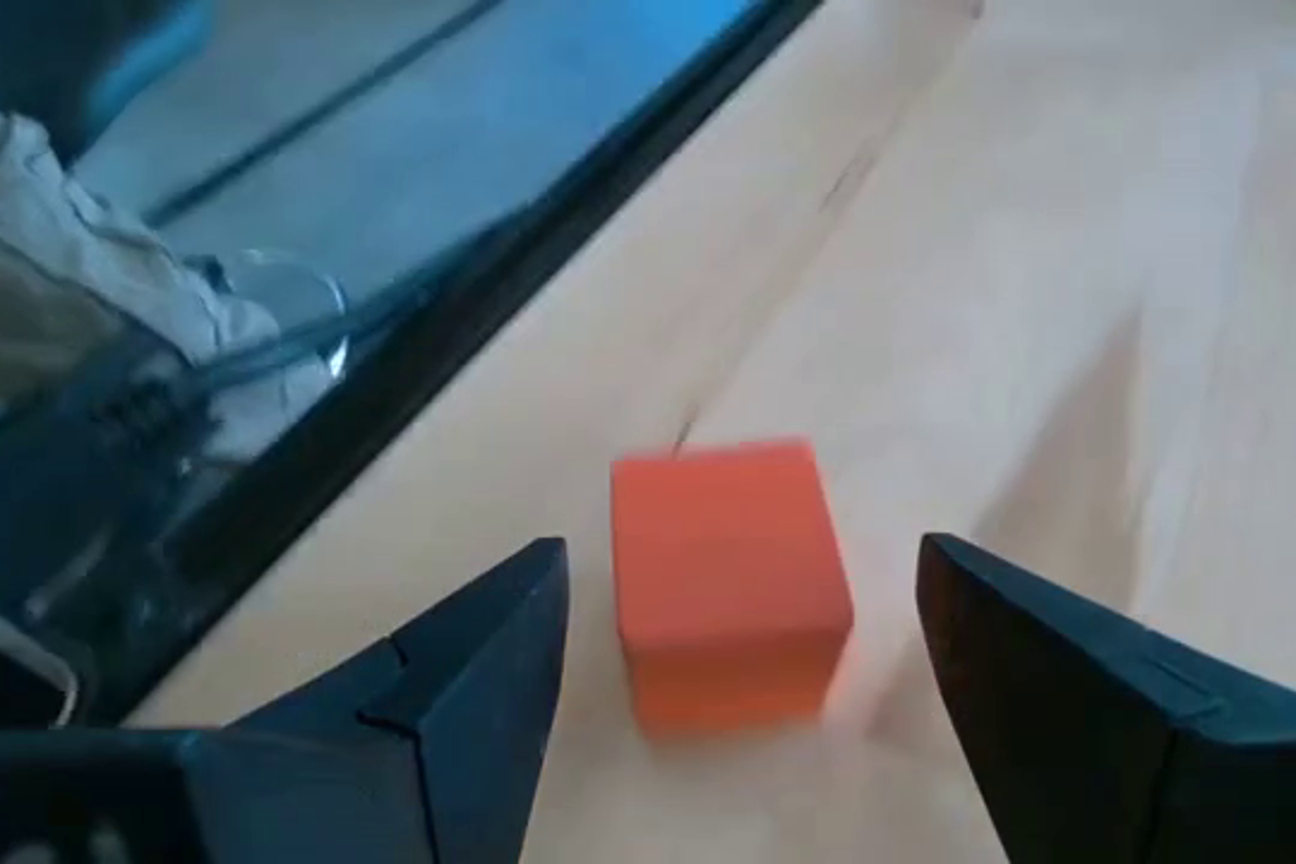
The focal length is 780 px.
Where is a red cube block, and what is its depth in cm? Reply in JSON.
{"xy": [723, 577], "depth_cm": 9.6}
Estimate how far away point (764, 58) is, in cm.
25.3
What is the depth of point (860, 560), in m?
0.135
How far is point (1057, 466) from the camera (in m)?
0.147
